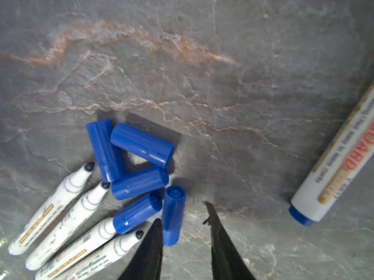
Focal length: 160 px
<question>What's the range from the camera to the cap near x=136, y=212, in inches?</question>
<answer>Close to 4.1 inches.</answer>
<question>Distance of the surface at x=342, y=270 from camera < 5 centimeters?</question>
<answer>No</answer>
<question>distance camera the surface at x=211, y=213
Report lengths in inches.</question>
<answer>The camera is 4.2 inches from the surface at x=211, y=213.</answer>
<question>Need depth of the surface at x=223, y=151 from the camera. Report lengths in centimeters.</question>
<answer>9.3 centimeters or so.</answer>
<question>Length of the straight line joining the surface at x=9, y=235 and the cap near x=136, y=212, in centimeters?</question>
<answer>roughly 15.2 centimeters</answer>
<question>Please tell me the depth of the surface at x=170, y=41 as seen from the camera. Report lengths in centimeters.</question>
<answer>I'd estimate 8.0 centimeters.</answer>
